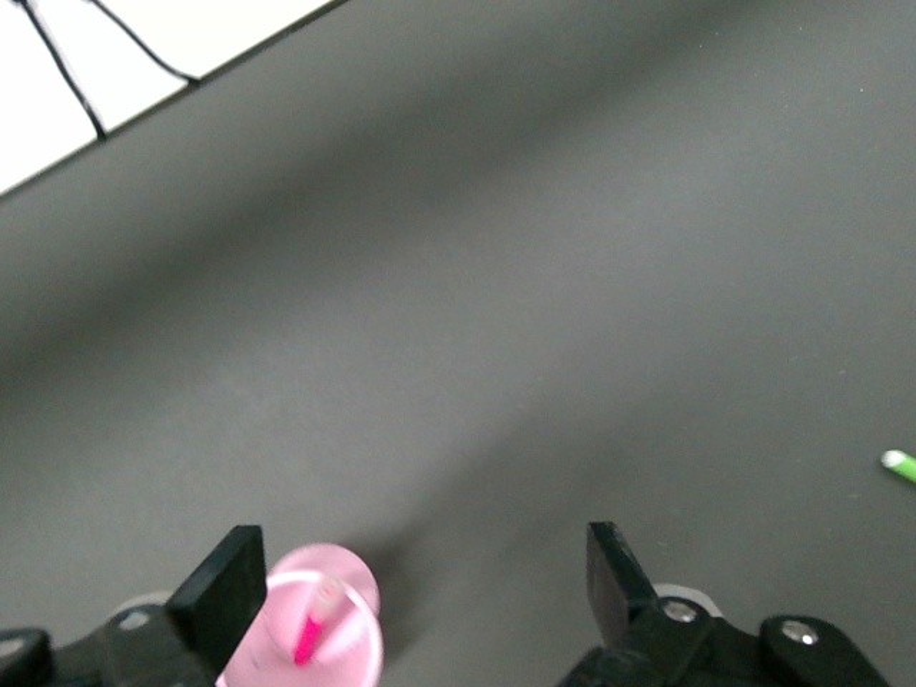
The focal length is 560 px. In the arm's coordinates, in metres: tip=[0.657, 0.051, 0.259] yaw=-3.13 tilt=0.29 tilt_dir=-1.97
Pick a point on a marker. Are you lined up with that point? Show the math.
Marker: at (309, 626)
Where the gripper would land: (410, 492)
Offset right in the picture: about -0.067 m
Offset up in the picture: about -0.081 m
Picture right, in the arm's axes = (cos(yaw), sin(yaw)) = (cos(-3.13), sin(-3.13)) = (-1.000, -0.012)
Picture up, in the arm's axes = (-sin(yaw), cos(yaw)) = (0.012, -1.000)
Move = offset right * picture right + offset up * picture up = -0.067 * (-1.000, -0.012) + (-0.081) * (0.012, -1.000) = (0.066, 0.082) m
Target = tip + move = (0.657, 0.051) + (0.066, 0.082) = (0.723, 0.133) m
Length of the move = sqrt(0.066^2 + 0.082^2) = 0.105 m
Lined up (within 0.02 m)? 0.105 >= 0.02, so no
